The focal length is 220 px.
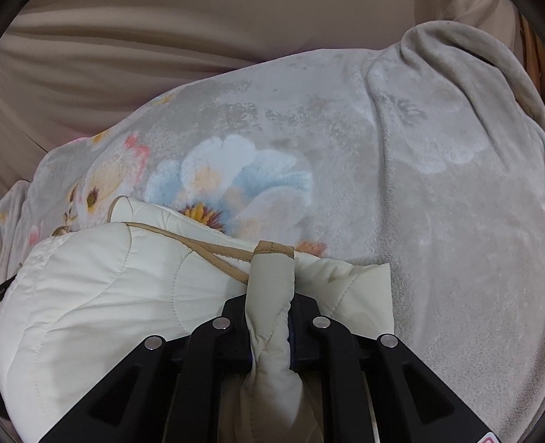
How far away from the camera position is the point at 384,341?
0.214ft

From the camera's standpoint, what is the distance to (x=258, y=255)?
0.359 feet

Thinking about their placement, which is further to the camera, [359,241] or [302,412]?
[359,241]

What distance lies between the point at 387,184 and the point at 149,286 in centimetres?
18.4

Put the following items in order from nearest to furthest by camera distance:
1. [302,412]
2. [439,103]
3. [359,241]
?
[302,412] → [359,241] → [439,103]

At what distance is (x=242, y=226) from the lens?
157 mm

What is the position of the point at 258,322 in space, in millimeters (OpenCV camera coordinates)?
(-5, 41, 82)

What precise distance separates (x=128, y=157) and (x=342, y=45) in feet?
1.27

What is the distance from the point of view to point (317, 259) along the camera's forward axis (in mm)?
121

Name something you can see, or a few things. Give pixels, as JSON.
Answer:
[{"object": "quilted jacket", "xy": [89, 290]}]

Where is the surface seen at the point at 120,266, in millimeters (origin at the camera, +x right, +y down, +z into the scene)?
(-120, 35, 141)

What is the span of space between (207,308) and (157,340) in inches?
2.28

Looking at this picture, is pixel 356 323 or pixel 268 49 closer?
pixel 356 323

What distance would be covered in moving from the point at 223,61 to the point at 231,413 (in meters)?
0.45

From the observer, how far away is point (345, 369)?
0.176ft

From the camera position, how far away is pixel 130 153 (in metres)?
0.24

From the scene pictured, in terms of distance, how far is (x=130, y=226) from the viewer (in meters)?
0.16

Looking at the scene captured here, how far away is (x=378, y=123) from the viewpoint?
171mm
